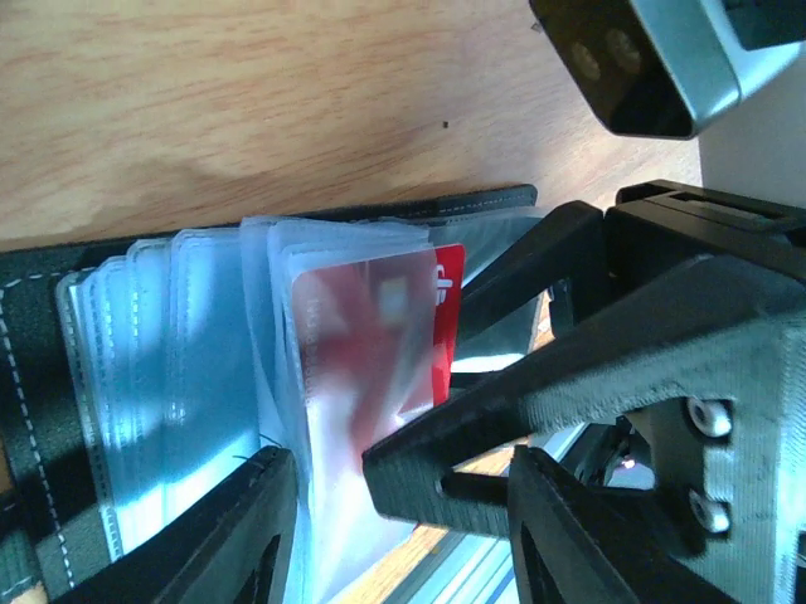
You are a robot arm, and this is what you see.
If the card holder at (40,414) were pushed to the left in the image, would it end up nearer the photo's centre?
No
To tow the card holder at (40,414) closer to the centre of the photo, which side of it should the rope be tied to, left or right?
Right
